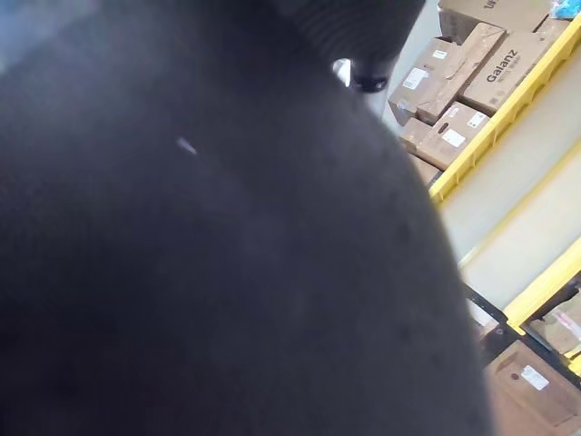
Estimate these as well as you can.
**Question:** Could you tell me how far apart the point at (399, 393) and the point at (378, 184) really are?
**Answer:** about 50 millimetres

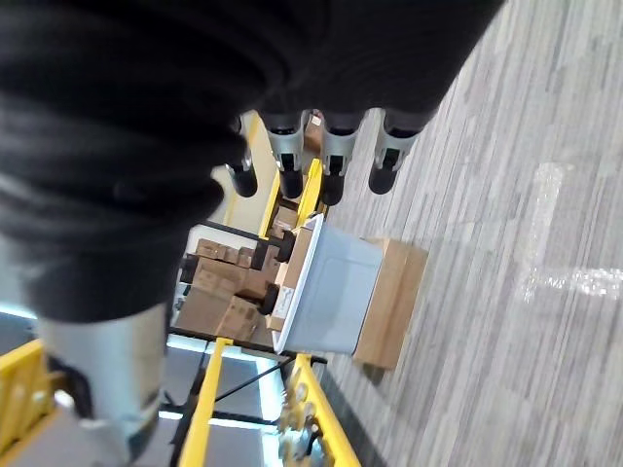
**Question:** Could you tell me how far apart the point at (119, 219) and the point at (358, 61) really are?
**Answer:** about 66 millimetres

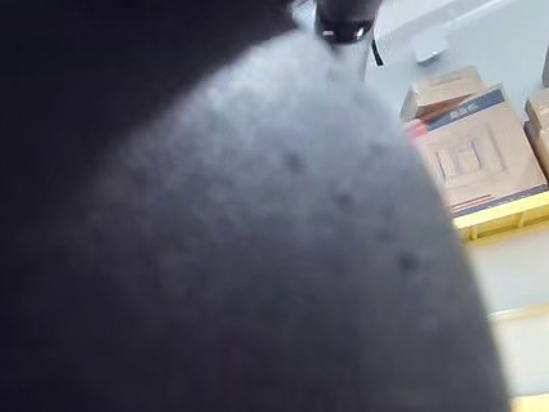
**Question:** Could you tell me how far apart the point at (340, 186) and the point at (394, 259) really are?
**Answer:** about 24 millimetres

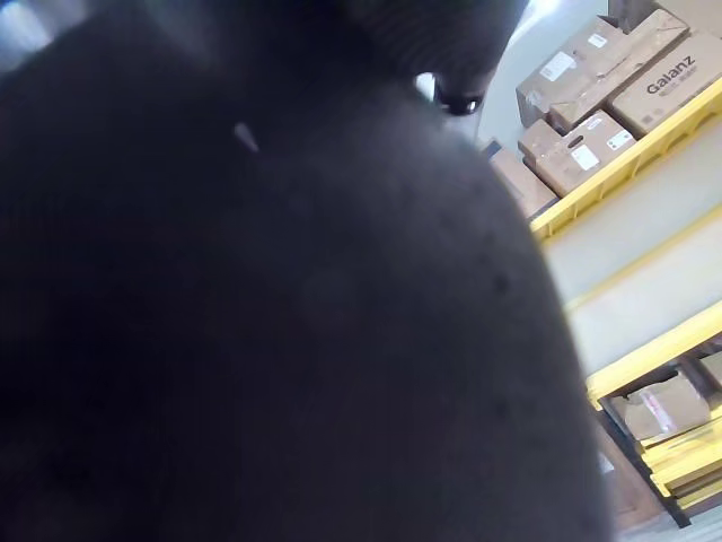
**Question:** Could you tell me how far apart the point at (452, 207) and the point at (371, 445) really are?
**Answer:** about 46 millimetres

